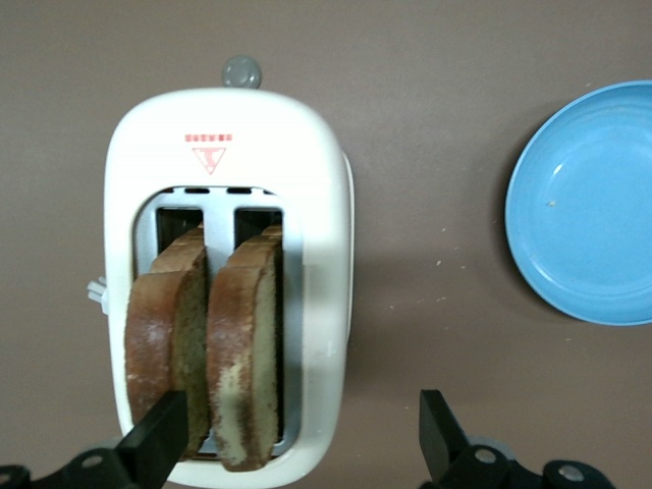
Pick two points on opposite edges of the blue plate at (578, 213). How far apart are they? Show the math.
True size: about 18.2 cm
Edge pixels: (578, 99), (578, 318)
Apparent size = 318 - 99 = 219 px
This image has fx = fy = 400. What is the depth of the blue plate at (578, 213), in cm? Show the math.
Distance from the camera = focal length * true size / apparent size = 400 * 18.2 / 219 = 33.2 cm
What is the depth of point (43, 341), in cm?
38.6
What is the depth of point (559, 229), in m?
0.340
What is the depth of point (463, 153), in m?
0.343
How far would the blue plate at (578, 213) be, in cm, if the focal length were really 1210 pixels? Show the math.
Distance from the camera = focal length * true size / apparent size = 1210 * 18.2 / 219 = 100.6 cm
